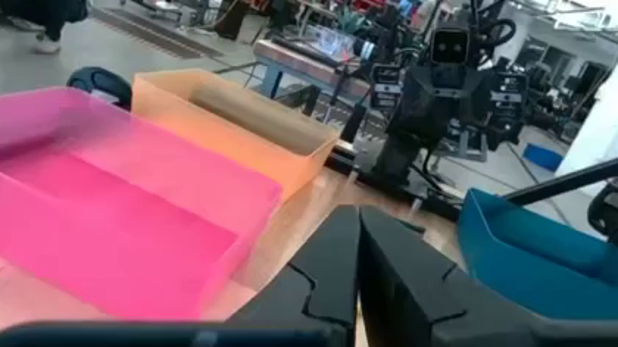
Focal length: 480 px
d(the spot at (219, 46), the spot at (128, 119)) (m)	4.13
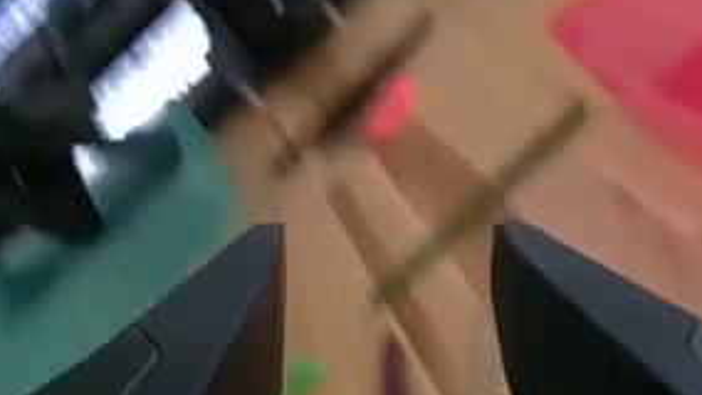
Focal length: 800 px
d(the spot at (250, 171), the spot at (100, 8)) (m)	0.54
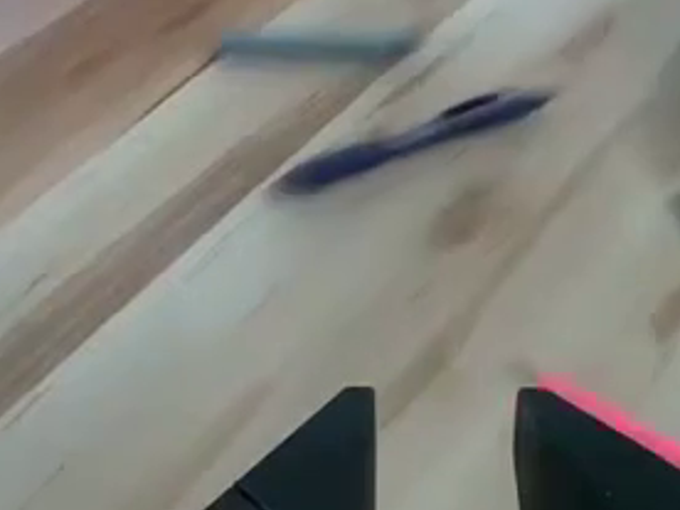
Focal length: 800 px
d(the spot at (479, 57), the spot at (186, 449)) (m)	0.21
